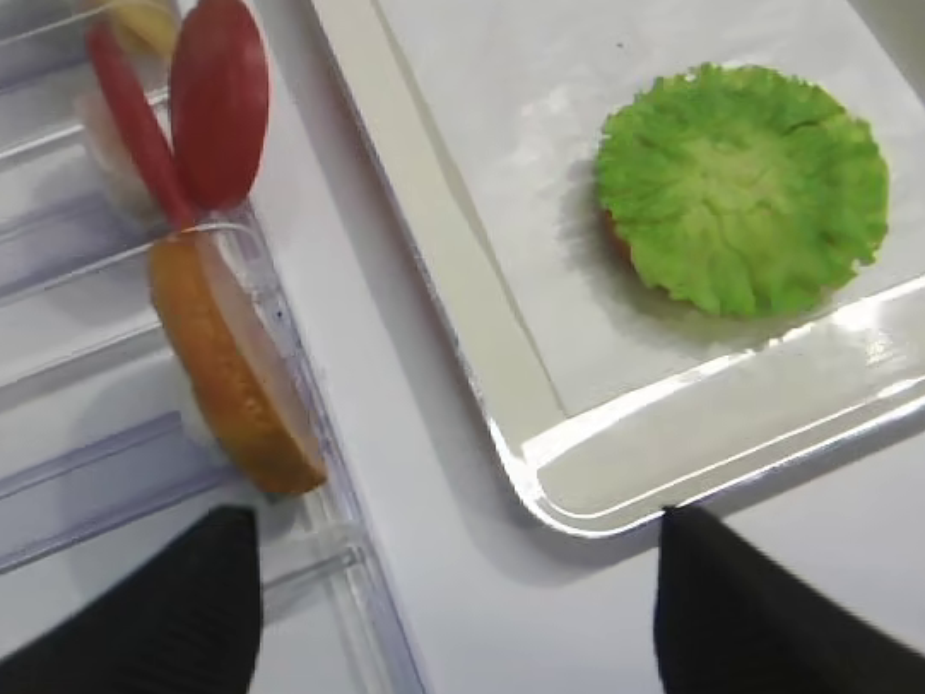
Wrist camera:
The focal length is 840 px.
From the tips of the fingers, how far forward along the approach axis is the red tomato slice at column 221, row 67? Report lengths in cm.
Approximately 23.5 cm.
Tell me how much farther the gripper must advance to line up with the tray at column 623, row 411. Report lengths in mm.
Looks like 200 mm.
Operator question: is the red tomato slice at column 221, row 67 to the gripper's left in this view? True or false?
true
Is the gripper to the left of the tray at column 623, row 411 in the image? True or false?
true
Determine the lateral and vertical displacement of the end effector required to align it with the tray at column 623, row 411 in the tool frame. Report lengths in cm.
The gripper should go 6.7 cm right and 6.6 cm down.
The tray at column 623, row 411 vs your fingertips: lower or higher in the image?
The tray at column 623, row 411 is higher in the image.
